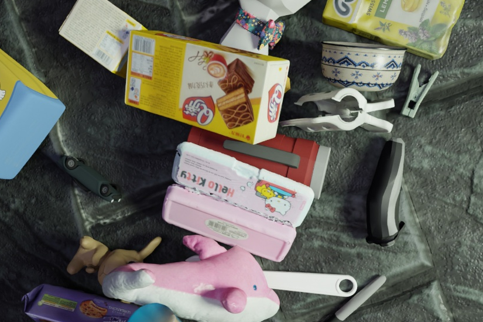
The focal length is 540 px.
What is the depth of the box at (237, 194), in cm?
77.0
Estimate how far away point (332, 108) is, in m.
0.70
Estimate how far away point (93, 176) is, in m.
0.82
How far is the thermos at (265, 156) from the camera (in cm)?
76.9
